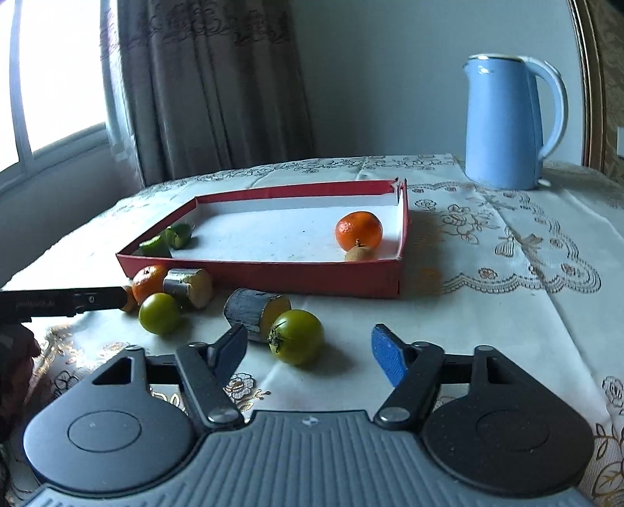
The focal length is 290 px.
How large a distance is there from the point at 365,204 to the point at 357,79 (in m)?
1.006

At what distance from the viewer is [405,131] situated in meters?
1.077

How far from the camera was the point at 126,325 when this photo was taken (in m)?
0.229

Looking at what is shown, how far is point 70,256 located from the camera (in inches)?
16.59

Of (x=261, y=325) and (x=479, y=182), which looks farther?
(x=479, y=182)

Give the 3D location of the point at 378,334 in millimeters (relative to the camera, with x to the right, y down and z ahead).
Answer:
(29, 31, 118)

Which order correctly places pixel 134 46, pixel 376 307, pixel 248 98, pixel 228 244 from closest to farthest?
pixel 376 307 < pixel 228 244 < pixel 134 46 < pixel 248 98

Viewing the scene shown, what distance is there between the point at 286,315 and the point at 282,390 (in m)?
0.045

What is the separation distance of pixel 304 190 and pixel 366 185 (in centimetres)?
8.2

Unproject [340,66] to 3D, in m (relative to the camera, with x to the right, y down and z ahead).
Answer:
(0.139, -0.852, 1.078)

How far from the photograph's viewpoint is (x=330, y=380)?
15.9cm

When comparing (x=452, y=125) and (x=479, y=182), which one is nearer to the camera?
(x=479, y=182)

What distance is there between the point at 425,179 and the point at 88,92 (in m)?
1.174

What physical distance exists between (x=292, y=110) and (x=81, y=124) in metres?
0.957

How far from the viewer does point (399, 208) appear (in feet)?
1.068

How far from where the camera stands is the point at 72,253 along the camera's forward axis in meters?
0.432

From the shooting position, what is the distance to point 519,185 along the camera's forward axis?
37.5 centimetres

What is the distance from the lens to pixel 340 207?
1.231ft

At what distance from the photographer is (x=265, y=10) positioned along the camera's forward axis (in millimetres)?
977

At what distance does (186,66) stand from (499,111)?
98.3 centimetres

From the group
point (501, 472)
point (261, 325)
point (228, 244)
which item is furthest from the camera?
point (228, 244)

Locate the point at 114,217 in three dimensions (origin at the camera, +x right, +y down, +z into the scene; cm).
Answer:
(-46.7, -10.2, 58.6)

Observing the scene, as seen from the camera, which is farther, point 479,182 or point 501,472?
point 479,182
